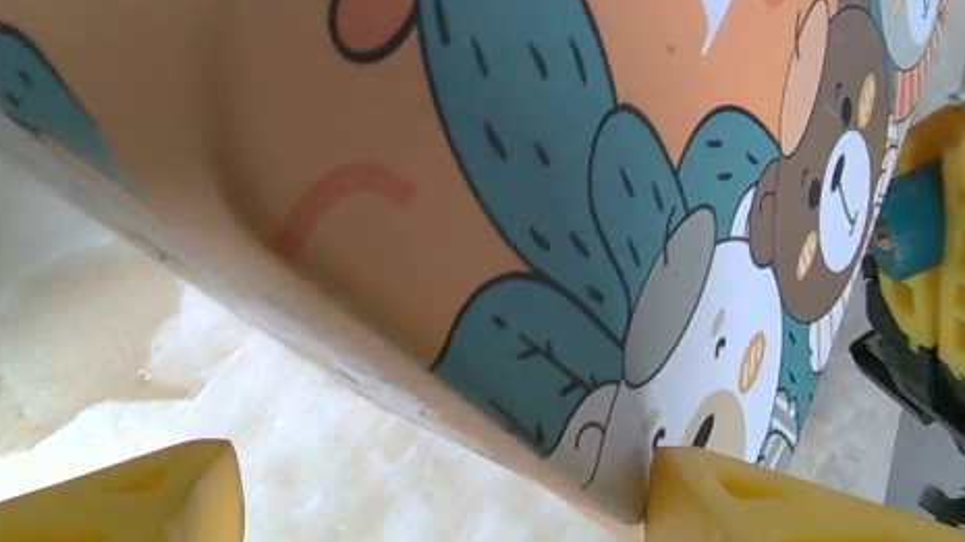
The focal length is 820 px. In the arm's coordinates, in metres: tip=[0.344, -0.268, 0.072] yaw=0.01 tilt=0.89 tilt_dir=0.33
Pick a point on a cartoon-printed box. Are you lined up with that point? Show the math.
Cartoon-printed box: at (484, 23)
Where the gripper would land, going straight down: (173, 355)
Offset right in the picture ≈ -0.016 m, ignoring height (the point only appears right of the landing spot because of the viewpoint)
Offset up in the picture ≈ 0.052 m
Picture right, in the arm's axes = (cos(yaw), sin(yaw)) = (cos(0.01), sin(0.01)) = (1.000, 0.010)
Picture up, in the arm's axes = (-sin(yaw), cos(yaw)) = (-0.010, 1.000)
Move = offset right · picture right + offset up · picture up = -0.016 · (1.000, 0.010) + 0.052 · (-0.010, 1.000) = (-0.017, 0.052) m
Target = tip + move = (0.344, -0.268) + (-0.017, 0.052) = (0.327, -0.216) m
Distance to move = √((-0.017)² + 0.052²) = 0.055 m
Lined up (within 0.02 m)? 0.055 ≥ 0.02, so no
